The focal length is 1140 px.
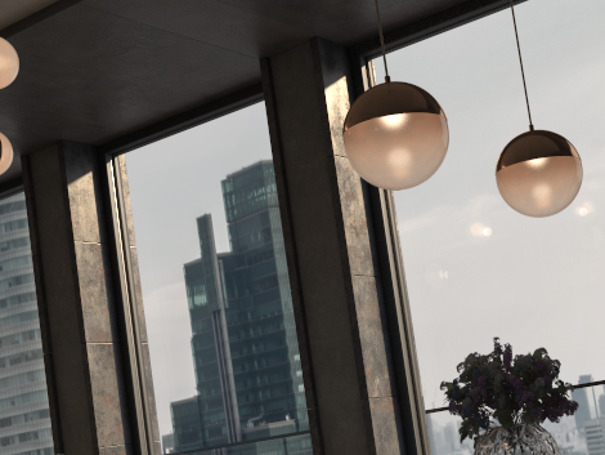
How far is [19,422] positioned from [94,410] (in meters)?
1.09

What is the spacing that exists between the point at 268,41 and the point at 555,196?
9.75ft

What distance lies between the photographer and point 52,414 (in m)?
6.78

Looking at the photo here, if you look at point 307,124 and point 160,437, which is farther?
point 160,437

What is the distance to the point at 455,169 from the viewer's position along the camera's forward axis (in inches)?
217

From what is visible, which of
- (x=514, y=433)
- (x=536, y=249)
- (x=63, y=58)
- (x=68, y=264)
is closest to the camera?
(x=514, y=433)

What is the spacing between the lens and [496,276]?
532 centimetres

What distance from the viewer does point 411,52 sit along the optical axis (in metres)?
5.73

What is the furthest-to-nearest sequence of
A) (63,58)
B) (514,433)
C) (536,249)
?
(63,58) → (536,249) → (514,433)

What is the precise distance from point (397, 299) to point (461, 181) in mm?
673

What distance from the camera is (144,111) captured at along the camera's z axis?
6564mm

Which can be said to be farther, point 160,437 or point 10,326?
point 10,326

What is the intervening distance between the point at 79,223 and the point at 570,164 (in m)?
4.31

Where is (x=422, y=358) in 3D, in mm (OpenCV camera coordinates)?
(591, 646, 5544)

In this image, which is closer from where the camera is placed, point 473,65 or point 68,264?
point 473,65

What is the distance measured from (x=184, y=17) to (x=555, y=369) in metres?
3.16

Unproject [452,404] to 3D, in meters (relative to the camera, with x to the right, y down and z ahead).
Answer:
(0.36, 0.42, 2.68)

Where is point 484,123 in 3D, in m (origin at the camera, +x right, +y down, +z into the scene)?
(0.87, -0.50, 5.43)

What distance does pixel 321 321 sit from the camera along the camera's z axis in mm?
5621

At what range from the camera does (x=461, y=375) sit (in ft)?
9.05

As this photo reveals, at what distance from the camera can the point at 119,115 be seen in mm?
6578

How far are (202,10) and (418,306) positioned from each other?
5.62 feet

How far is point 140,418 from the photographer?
6729 millimetres
